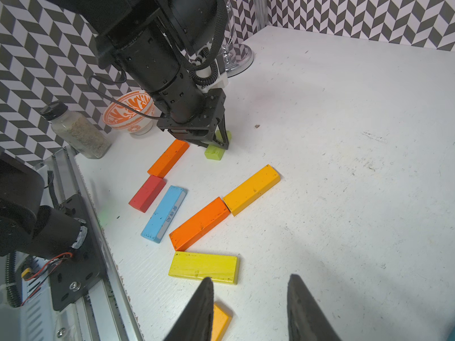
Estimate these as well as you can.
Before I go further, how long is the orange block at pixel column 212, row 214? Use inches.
3.5 inches
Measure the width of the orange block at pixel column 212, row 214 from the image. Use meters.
0.030 meters
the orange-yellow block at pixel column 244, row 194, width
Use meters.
0.029 meters
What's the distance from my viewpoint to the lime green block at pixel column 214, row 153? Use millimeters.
337 millimeters
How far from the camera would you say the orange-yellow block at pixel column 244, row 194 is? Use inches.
10.9 inches
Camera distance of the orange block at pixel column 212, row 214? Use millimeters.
273 millimeters
